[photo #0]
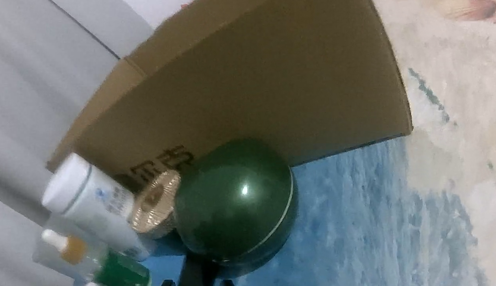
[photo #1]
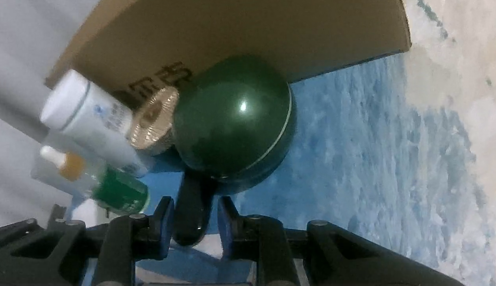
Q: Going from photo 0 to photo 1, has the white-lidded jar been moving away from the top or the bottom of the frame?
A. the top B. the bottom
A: B
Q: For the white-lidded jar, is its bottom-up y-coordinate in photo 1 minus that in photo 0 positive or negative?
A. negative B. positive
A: B
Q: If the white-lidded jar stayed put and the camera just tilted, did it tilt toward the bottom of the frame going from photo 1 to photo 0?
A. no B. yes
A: A
